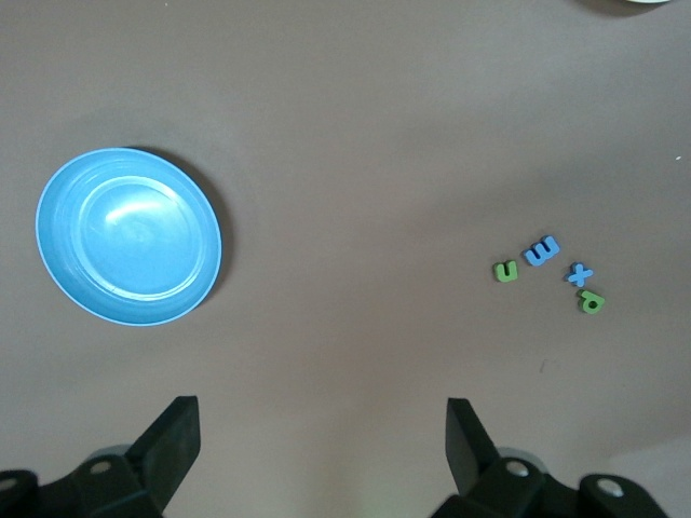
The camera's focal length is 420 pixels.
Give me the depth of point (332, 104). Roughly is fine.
Close to 0.45 metres.
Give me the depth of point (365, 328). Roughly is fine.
Close to 0.52 metres.
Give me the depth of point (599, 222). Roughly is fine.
Close to 0.49 metres.
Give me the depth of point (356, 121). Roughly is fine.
Close to 0.45 metres.
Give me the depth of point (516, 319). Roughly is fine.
Close to 0.52 metres.
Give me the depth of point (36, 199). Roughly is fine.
Close to 0.46 metres.
